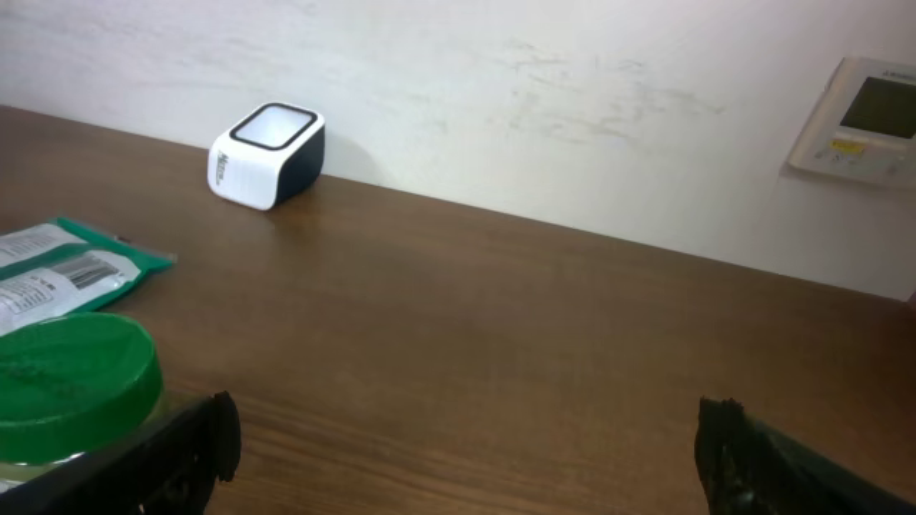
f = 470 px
Is the target, the green lid, left or right of where the fingers are? Answer in a sentence.
Answer: In the photo, the green lid is found to the left of the gripper.
What advance is still needed to bring the fingertips level with the green lid? Report lengths in cm. Answer in a sentence.
Answer: Along where the gripper points, the separation between its tips and the green lid is 8.0cm.
